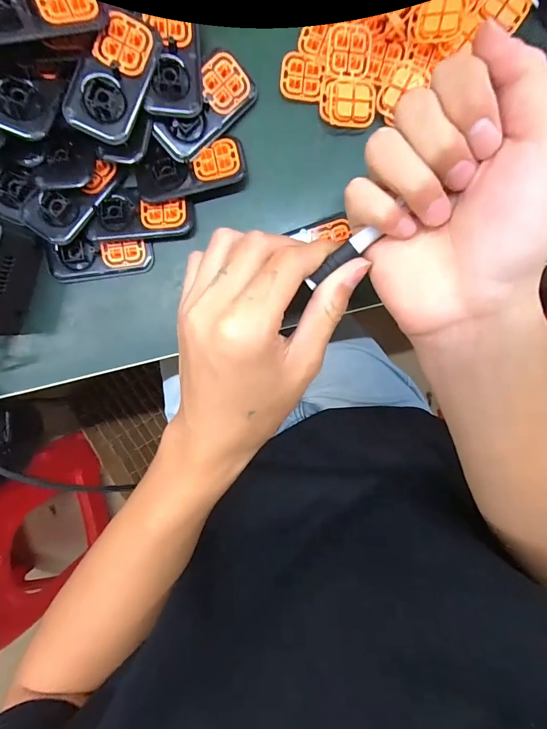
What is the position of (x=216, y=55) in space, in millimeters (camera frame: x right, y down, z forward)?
(-37, -203, 243)

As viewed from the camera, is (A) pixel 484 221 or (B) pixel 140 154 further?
(B) pixel 140 154

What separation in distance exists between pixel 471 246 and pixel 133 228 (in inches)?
8.52

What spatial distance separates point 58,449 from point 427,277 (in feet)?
3.33

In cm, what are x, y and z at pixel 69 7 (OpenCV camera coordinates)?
(-11.5, -20.1, 20.8)

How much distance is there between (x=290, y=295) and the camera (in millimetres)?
192

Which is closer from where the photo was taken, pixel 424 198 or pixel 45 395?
pixel 424 198

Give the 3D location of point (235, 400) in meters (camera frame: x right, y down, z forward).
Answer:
(-0.021, 0.020, 0.201)

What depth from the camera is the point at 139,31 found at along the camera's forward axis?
22.3 centimetres

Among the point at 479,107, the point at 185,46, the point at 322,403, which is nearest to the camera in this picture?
the point at 479,107

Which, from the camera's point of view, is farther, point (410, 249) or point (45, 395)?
point (45, 395)

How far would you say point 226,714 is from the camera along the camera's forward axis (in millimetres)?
172

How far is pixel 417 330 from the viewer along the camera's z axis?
7.59 inches

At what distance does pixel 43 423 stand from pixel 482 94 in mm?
1051

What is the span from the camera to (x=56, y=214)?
25.3cm

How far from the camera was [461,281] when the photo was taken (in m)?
0.17

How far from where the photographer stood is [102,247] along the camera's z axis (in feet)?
0.88

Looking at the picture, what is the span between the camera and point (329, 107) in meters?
0.25

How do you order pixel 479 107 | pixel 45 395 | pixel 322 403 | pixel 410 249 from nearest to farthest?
pixel 479 107 < pixel 410 249 < pixel 322 403 < pixel 45 395

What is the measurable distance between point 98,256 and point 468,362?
0.834 feet

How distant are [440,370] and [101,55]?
27.0cm

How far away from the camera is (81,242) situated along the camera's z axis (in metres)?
0.27

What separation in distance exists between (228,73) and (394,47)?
114mm
